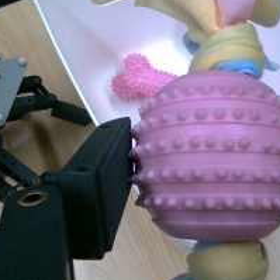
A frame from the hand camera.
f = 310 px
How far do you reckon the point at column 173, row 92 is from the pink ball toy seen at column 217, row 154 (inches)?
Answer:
0.8 in
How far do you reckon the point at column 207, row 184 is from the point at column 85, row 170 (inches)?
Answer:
1.2 in
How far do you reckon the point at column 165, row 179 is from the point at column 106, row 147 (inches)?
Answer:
0.7 in
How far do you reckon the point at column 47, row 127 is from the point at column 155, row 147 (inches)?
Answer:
11.9 in
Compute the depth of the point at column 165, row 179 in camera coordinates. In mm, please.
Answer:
79 mm
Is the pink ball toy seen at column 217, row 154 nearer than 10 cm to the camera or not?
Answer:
yes
